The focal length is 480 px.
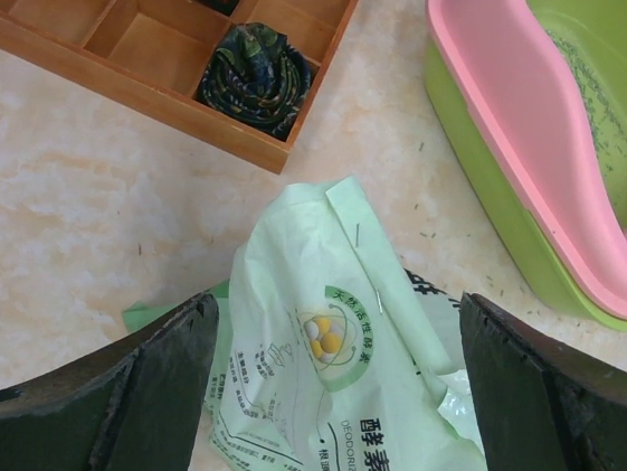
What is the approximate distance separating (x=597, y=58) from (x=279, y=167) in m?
0.415

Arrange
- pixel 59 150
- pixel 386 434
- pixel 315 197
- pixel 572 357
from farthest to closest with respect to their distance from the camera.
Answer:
pixel 59 150, pixel 315 197, pixel 386 434, pixel 572 357

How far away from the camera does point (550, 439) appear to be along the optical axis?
0.084 meters

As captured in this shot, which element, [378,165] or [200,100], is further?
[378,165]

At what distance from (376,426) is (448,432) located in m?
0.036

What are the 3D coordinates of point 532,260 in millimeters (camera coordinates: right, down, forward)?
(196, 22, 421)

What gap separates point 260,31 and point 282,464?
1.045 feet

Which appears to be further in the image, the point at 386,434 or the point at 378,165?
the point at 378,165

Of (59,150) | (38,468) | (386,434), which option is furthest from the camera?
(59,150)

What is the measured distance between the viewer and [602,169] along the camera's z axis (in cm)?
52.1

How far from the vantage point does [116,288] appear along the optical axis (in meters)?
0.375

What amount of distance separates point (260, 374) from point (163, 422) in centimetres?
16.6

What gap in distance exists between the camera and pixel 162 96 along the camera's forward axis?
38.0 centimetres

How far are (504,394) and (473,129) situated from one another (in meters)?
0.353

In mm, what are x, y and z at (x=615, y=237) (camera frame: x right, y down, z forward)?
(232, 2, 358)

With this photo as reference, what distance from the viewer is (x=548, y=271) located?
15.89 inches

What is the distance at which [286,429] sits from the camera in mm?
264

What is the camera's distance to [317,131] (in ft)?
1.486

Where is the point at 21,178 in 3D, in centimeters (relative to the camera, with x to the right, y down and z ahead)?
(-22.4, -4.4, 38.0)

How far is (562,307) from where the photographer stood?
0.417 m

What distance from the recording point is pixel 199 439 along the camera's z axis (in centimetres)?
36.1

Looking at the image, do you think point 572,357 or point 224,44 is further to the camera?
point 224,44

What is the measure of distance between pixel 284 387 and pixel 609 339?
0.374 meters
